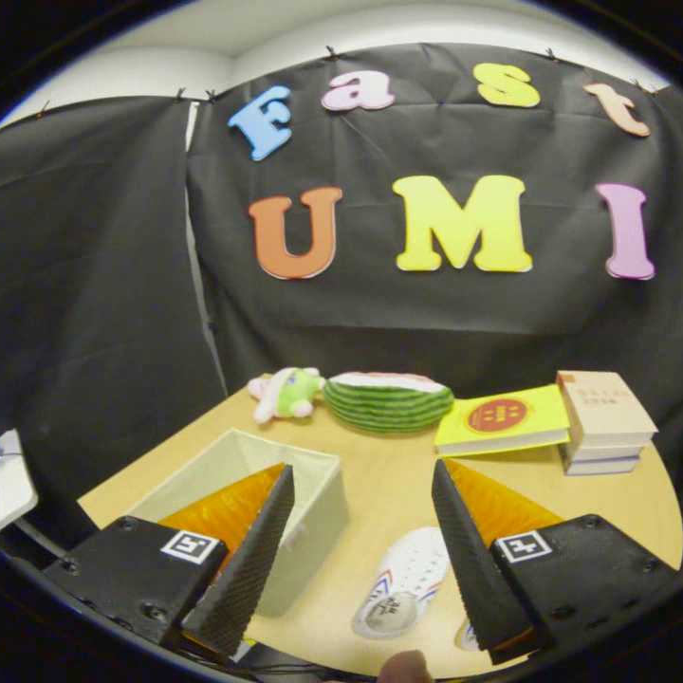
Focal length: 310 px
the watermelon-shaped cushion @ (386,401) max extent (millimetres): 281
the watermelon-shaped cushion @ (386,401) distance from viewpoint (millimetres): 610
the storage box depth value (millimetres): 430
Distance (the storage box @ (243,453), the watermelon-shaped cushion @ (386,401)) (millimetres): 305
